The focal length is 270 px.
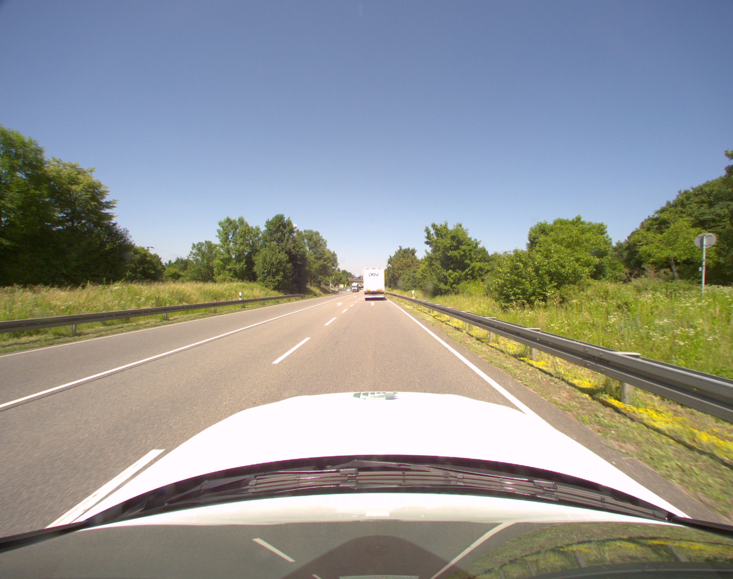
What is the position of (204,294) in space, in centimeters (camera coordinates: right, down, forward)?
(-1372, 51, 2258)

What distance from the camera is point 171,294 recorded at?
18868mm

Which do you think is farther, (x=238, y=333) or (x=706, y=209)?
(x=706, y=209)

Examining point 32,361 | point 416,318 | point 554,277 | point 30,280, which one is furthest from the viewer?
point 30,280

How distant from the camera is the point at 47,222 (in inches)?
753

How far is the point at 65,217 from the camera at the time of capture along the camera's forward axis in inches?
930

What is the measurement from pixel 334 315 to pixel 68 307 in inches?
439

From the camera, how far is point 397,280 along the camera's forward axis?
71.6 metres

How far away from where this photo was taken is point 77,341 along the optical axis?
333 inches

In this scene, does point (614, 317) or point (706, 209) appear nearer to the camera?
point (614, 317)

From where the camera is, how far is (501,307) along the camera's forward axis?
12329 mm

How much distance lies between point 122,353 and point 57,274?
21.8 m

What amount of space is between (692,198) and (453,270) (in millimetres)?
44503

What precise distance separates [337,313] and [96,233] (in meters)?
22.1

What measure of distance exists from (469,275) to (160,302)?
76.9 ft

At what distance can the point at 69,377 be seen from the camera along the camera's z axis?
4845 millimetres

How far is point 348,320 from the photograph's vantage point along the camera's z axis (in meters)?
13.1

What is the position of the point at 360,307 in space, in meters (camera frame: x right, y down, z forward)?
(-0.90, 1.55, 22.14)

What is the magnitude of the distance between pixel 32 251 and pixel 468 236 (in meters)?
33.5

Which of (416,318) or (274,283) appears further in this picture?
(274,283)

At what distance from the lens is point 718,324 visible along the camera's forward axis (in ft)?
19.5

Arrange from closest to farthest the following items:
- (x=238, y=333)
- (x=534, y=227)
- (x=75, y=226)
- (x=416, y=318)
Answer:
(x=238, y=333) → (x=416, y=318) → (x=75, y=226) → (x=534, y=227)

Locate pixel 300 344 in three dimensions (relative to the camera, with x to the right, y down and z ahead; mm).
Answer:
(-1952, 1541, 7552)
